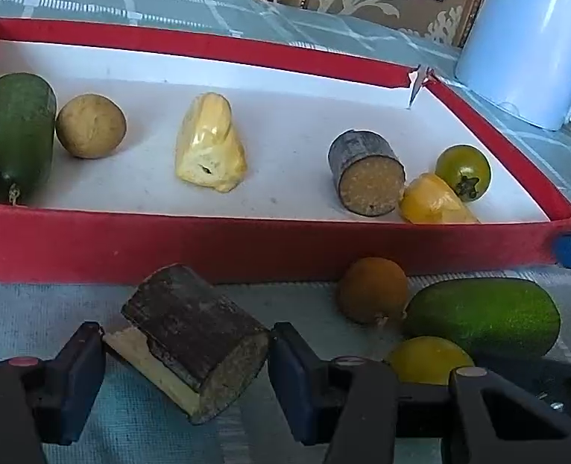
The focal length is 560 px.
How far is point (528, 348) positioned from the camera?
0.709 feet

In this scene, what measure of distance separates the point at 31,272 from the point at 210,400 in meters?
0.08

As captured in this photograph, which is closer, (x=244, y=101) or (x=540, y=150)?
(x=244, y=101)

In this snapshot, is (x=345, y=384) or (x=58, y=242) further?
(x=58, y=242)

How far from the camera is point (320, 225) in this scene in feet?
0.67

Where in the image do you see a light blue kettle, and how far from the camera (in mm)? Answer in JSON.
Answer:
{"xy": [547, 19], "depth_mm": 540}

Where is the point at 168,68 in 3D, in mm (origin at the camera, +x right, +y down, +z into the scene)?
(-72, -104, 338)

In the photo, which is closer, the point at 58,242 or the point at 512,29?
the point at 58,242

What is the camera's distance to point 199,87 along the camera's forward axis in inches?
13.69

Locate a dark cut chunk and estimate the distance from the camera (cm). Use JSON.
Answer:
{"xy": [367, 174], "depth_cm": 27.2}

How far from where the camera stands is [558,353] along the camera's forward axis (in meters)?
0.25

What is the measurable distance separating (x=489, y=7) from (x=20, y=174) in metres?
0.57

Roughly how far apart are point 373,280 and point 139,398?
0.10 m

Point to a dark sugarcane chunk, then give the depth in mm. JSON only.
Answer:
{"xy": [196, 352], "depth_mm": 134}

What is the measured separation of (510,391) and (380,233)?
0.432 ft

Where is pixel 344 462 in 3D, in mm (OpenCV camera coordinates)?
(9, 32, 73)

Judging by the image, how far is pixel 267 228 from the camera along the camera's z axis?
0.643 feet

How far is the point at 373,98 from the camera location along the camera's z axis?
416 mm

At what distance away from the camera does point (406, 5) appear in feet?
2.63

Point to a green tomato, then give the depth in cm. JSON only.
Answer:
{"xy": [462, 171], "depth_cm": 31.5}

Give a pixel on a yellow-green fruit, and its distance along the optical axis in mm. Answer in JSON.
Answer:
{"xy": [430, 359], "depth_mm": 174}

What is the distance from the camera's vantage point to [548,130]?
23.37 inches

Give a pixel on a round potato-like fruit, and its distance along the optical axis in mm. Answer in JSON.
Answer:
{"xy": [91, 125], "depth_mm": 230}
